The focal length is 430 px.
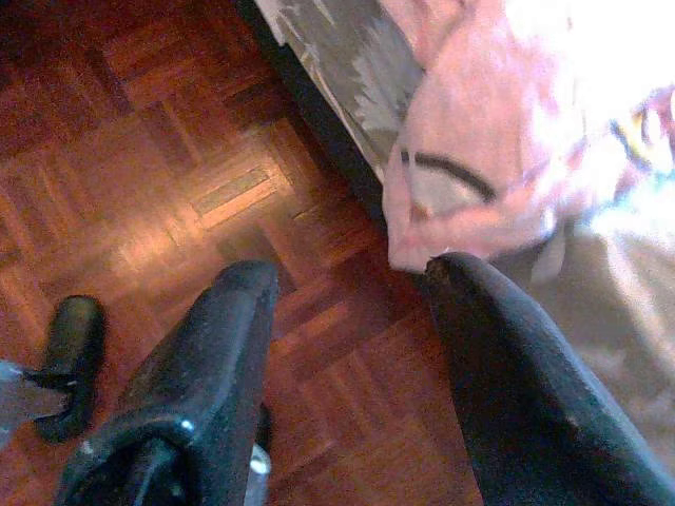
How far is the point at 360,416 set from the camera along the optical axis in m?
0.669

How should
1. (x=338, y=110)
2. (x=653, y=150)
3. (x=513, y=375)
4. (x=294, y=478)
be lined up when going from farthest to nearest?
1. (x=294, y=478)
2. (x=338, y=110)
3. (x=653, y=150)
4. (x=513, y=375)

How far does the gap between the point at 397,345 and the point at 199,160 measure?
43.6 centimetres

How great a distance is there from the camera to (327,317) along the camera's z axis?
67.9 centimetres

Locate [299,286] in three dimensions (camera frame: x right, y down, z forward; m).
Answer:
(-0.054, 0.057, 0.677)

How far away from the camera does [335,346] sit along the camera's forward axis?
0.675m

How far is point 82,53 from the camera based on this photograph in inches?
26.69

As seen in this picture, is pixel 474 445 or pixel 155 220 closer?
pixel 474 445

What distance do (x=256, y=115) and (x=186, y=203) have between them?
18.6cm

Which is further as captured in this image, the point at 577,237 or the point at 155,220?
the point at 155,220

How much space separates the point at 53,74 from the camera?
0.672 m

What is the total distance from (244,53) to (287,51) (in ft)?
0.517

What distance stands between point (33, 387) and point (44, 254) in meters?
0.221

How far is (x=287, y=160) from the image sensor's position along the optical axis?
2.277 feet

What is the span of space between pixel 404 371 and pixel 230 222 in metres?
0.369

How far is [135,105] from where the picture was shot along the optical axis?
67.8cm

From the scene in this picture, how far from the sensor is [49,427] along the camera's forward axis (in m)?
0.580

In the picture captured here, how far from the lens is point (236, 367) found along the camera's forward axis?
62 mm

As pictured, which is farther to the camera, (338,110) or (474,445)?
(338,110)

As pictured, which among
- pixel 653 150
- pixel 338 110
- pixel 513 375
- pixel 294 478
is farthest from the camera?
pixel 294 478

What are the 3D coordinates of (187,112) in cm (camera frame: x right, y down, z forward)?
(-23.6, -22.5, 68.6)

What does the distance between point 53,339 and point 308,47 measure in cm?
53.8

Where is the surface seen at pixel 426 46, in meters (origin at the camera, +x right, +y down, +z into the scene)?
(0.074, -0.160, 0.330)
